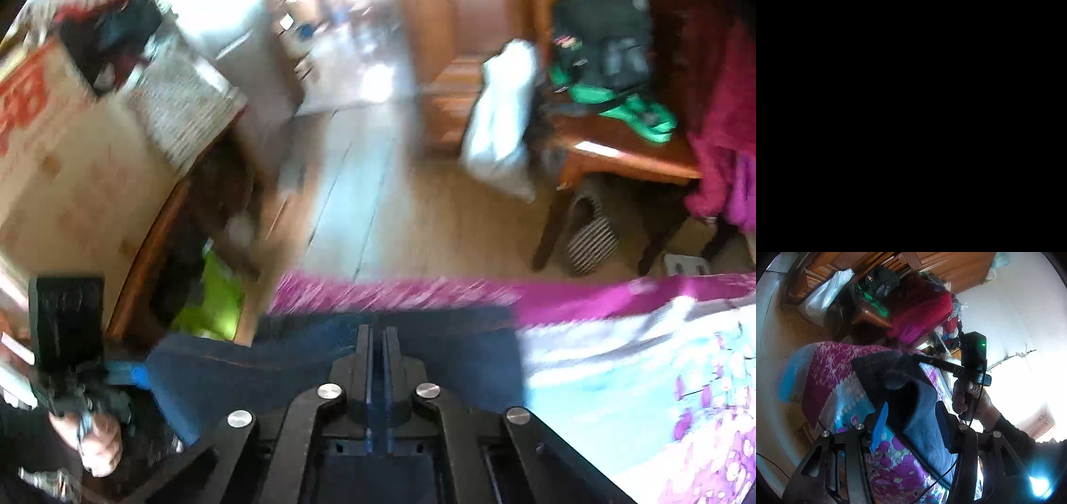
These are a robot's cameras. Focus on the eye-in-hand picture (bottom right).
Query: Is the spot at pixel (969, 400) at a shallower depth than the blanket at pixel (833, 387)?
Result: No
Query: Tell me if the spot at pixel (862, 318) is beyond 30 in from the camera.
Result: No
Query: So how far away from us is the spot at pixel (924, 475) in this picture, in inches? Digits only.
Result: 5.8
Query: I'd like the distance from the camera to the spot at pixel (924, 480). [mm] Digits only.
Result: 143
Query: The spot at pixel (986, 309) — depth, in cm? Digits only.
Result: 158.2
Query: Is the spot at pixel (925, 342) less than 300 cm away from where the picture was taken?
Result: Yes
